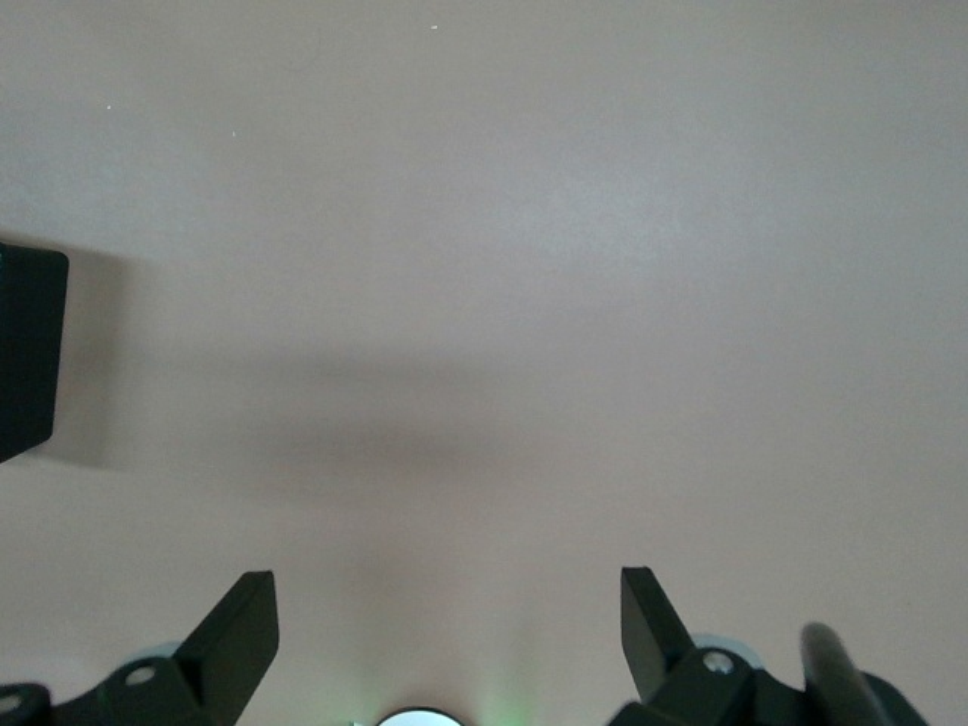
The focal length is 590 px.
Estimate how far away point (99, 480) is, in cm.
69.0
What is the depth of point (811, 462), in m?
0.653
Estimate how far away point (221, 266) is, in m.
0.647
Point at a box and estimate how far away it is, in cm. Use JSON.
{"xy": [23, 348], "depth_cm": 59.3}
